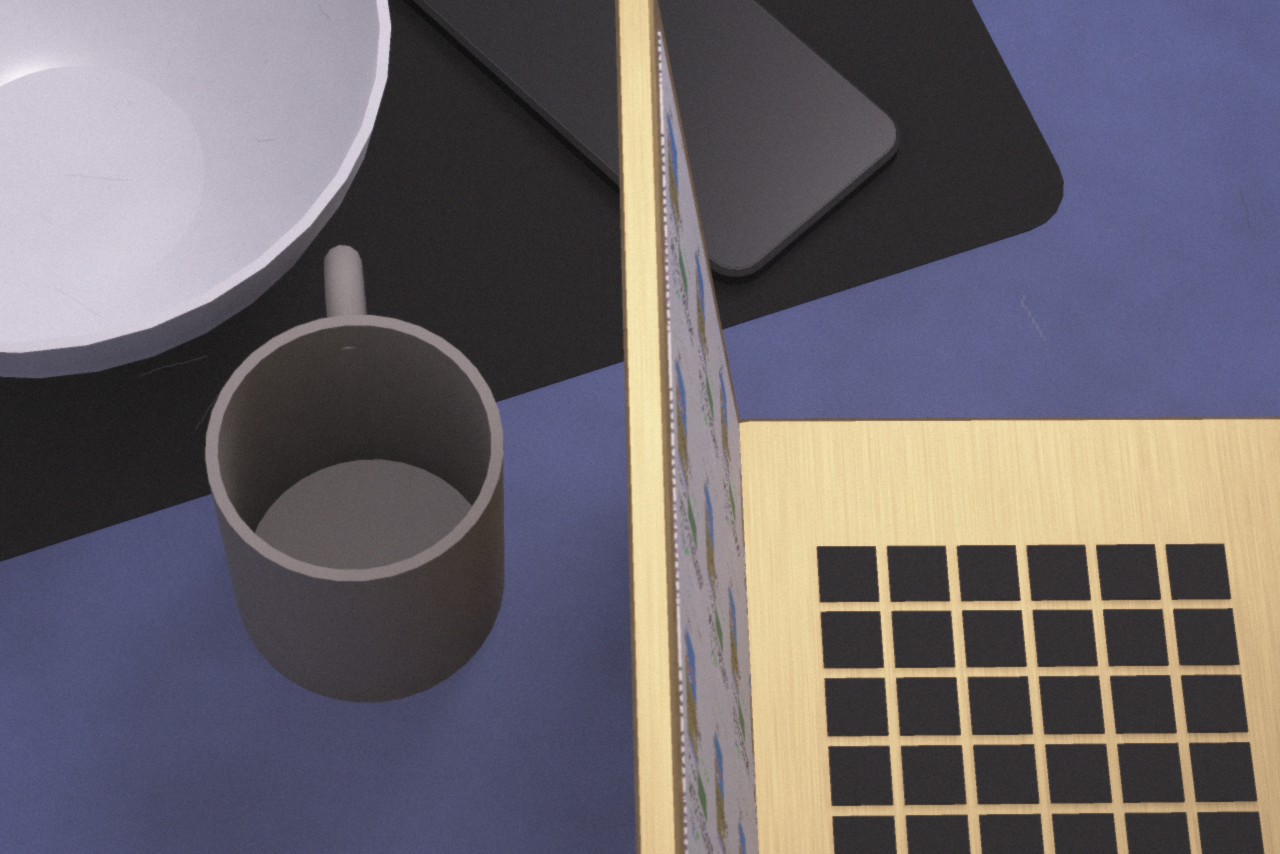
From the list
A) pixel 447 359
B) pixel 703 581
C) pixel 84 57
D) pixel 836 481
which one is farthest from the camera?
pixel 84 57

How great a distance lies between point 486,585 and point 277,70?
18.0 centimetres

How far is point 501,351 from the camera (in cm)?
78.7

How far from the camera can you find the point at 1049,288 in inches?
31.65

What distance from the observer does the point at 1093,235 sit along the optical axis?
81.2 cm

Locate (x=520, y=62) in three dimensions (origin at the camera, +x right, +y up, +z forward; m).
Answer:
(-0.035, 0.108, 0.821)

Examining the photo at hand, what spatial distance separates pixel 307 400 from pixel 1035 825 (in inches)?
8.60

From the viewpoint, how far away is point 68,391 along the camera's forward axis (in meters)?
0.776

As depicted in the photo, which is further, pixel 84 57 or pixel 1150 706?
pixel 84 57

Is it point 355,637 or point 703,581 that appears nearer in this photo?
point 703,581

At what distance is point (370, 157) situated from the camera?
81.4 centimetres

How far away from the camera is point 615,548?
762 millimetres

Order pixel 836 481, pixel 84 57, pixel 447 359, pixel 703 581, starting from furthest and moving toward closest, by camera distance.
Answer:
1. pixel 84 57
2. pixel 836 481
3. pixel 447 359
4. pixel 703 581

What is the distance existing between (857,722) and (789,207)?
0.160 m

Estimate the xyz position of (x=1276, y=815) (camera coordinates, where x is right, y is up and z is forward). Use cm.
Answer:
(16.5, -10.1, 72.2)

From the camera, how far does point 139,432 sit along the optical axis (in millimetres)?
771

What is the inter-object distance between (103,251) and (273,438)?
0.099 metres

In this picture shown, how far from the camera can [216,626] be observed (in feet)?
2.450

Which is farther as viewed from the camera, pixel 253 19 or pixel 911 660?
pixel 253 19

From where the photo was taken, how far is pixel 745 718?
69.2cm

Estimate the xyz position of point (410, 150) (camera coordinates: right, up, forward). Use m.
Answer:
(-0.067, 0.081, 0.816)

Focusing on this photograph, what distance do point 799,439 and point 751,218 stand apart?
0.240ft

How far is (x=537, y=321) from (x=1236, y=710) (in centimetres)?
22.2
